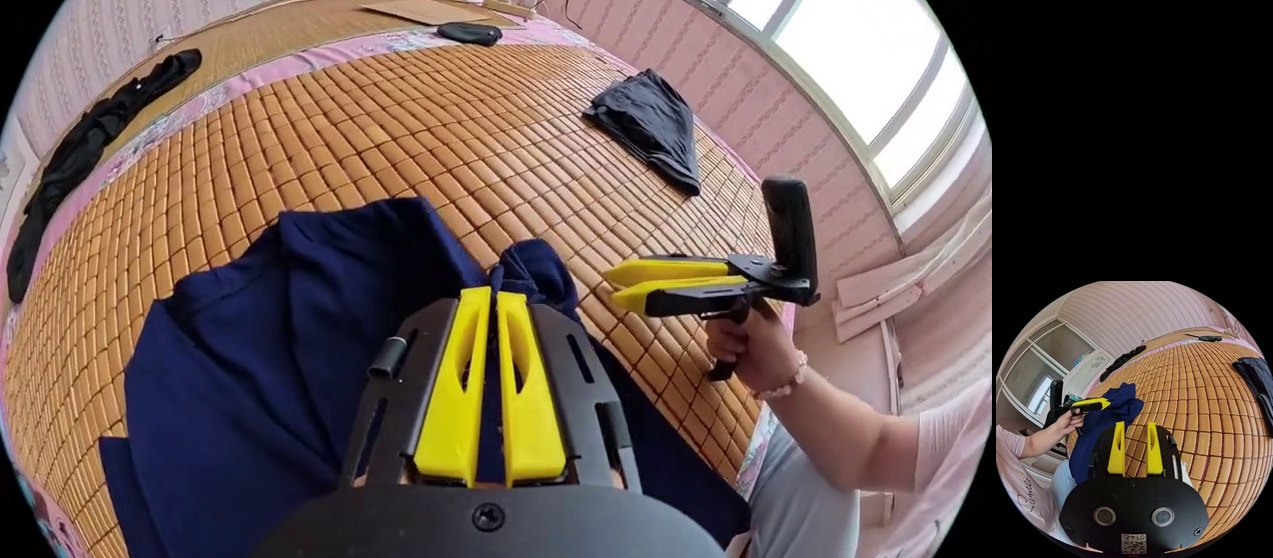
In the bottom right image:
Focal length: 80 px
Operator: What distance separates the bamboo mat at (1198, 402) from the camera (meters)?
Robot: About 0.134m.
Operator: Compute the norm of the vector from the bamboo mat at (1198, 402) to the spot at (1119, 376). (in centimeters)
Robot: About 56.5cm.
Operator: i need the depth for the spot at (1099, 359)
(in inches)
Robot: About 47.2in.
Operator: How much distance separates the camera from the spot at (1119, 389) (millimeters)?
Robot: About 347mm.
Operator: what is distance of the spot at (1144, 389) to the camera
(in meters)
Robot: About 0.262m.
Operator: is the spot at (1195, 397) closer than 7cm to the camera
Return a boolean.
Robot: False
